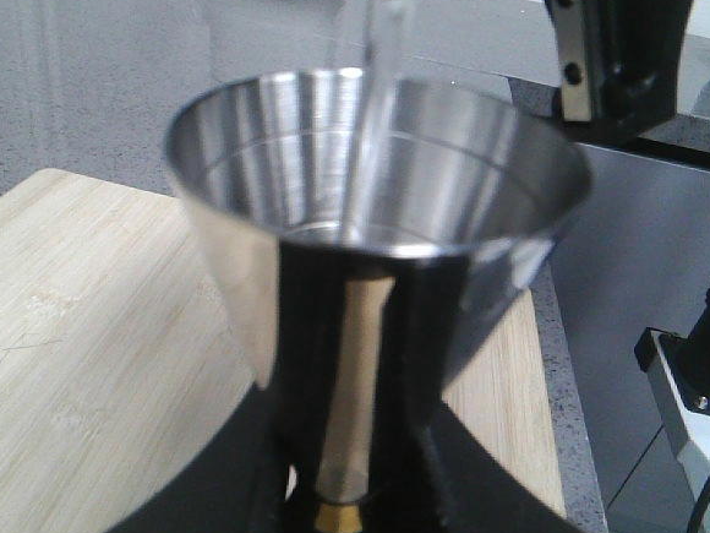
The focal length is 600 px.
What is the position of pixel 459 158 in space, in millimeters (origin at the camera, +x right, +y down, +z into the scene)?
(21, -22, 120)

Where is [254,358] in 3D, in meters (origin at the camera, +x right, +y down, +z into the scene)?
(-0.014, 0.012, 0.081)

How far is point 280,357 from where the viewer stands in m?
0.075

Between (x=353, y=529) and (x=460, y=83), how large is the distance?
0.651m

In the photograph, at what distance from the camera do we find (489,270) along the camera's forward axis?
6.7 cm

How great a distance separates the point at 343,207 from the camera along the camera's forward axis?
5.25 inches

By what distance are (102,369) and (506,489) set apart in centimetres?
19.4

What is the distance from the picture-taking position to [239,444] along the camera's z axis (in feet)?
0.252

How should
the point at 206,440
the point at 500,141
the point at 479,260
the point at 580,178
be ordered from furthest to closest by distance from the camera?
the point at 206,440 > the point at 500,141 > the point at 580,178 > the point at 479,260

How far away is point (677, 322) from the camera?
90.1 centimetres

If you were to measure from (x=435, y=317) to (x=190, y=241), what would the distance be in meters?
0.251

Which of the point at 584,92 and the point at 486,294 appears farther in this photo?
the point at 584,92

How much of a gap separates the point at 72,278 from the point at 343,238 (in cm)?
17.9

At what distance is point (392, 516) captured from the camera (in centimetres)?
6.9

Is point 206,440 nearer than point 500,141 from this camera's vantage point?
No

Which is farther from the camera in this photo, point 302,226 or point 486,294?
point 302,226

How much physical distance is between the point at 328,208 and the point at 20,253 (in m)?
0.202

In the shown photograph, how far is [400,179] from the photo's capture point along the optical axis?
13.0cm

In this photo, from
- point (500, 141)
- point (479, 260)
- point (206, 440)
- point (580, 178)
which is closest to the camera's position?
point (479, 260)

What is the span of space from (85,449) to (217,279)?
0.496 feet

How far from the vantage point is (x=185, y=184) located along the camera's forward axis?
82mm

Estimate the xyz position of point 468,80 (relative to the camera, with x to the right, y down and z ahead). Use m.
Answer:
(0.132, -0.217, 0.697)

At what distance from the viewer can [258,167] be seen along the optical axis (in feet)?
0.384
